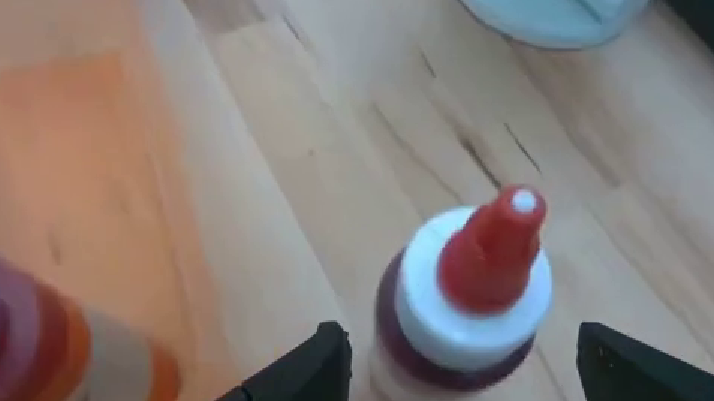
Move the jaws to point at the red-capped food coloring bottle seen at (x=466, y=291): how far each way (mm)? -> left: 3, then up: 23
